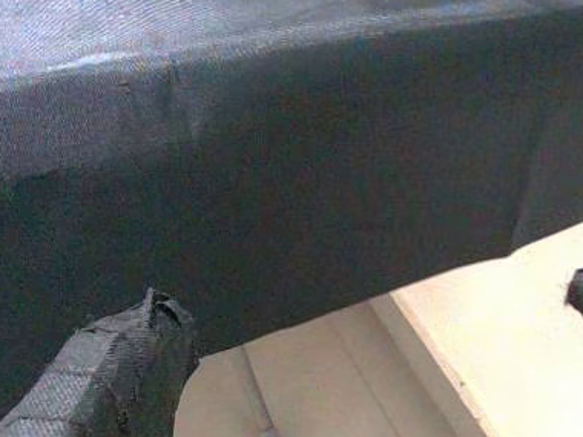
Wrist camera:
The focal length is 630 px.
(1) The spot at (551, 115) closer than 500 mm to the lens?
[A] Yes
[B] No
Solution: [A]
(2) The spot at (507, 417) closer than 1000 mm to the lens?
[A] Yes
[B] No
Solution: [A]
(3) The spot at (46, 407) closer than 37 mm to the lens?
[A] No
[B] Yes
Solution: [A]
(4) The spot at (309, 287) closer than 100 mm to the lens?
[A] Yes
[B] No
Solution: [B]
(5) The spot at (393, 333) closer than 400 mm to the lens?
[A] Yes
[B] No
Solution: [B]
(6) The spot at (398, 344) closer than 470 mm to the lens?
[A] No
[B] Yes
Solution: [A]
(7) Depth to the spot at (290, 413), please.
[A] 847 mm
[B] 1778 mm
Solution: [A]
